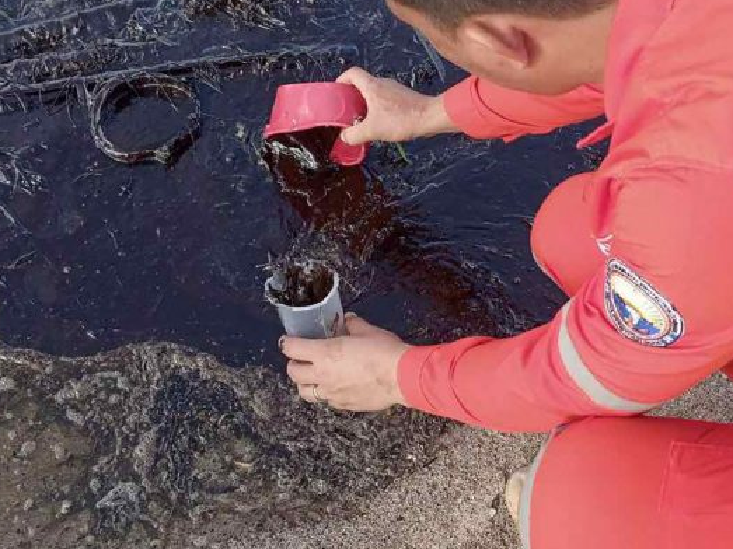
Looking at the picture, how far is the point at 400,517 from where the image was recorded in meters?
2.15

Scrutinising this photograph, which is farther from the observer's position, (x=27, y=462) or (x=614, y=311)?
(x=27, y=462)

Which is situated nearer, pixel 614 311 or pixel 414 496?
pixel 614 311

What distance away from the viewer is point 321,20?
3172mm

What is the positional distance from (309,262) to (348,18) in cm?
106

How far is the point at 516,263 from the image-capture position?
2.63 metres

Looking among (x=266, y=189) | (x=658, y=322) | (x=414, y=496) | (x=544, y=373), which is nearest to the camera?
(x=658, y=322)

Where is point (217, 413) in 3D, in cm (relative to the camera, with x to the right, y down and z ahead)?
(-35, 34, 235)

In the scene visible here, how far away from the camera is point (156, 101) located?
118 inches

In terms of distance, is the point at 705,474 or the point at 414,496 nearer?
the point at 705,474

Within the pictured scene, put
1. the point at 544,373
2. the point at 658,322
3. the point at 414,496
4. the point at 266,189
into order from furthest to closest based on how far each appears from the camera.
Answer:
the point at 266,189 > the point at 414,496 > the point at 544,373 > the point at 658,322

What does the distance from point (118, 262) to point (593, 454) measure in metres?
1.46

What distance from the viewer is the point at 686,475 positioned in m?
1.72

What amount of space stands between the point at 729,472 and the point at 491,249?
1104 mm

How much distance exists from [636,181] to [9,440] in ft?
5.49

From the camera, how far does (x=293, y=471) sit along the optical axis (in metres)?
2.24

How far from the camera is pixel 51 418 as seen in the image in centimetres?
237

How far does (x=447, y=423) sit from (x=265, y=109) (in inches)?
47.5

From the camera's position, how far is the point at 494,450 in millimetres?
2242

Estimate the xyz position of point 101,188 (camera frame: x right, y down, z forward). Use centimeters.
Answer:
(-75, -25, 281)

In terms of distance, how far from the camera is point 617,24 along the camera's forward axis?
132 cm

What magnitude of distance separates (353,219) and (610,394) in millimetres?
1301

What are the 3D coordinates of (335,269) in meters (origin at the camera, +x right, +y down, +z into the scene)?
(-0.08, -0.01, 2.62)
